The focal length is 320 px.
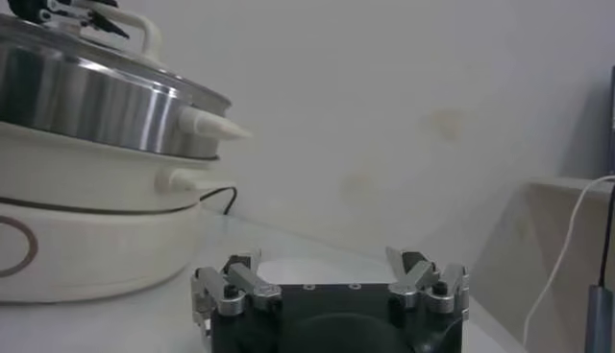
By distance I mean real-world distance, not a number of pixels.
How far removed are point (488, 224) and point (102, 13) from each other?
755 millimetres

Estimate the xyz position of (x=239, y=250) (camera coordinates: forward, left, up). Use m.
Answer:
(0.518, 0.116, -0.115)

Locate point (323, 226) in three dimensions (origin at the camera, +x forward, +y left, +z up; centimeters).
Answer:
(69.9, -2.7, -10.2)

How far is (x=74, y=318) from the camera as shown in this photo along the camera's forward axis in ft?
0.885

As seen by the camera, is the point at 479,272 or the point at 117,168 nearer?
the point at 117,168

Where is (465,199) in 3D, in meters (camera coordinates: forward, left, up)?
(0.674, -0.328, -0.040)

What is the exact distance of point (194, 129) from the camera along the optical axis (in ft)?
0.995

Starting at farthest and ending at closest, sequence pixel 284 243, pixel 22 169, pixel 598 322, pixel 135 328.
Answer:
pixel 284 243, pixel 598 322, pixel 135 328, pixel 22 169

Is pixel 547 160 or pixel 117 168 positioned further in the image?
pixel 547 160

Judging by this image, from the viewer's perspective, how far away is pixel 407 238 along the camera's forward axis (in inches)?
27.16

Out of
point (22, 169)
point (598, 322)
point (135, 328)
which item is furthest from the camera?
point (598, 322)

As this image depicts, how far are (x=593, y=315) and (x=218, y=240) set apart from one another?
0.541 meters

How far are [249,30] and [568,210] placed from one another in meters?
0.701

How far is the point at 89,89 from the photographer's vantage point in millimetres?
245

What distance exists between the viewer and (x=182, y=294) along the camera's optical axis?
0.348 meters

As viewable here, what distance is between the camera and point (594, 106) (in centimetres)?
64.0

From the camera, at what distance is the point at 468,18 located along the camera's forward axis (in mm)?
642

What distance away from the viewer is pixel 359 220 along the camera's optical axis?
27.29 inches

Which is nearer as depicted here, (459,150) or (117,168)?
(117,168)

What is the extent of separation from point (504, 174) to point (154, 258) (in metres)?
0.666

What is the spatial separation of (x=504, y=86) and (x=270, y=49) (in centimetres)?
49.0

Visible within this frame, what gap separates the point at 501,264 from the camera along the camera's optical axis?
678mm

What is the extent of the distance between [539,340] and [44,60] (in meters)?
0.780
